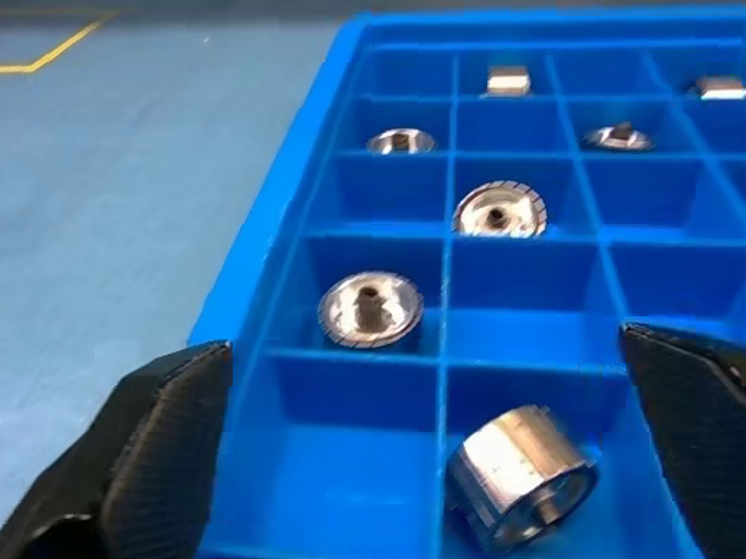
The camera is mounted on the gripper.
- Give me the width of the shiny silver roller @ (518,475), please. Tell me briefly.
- Approximately 0.032 m.
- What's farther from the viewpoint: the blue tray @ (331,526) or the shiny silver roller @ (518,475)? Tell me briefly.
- I think the blue tray.
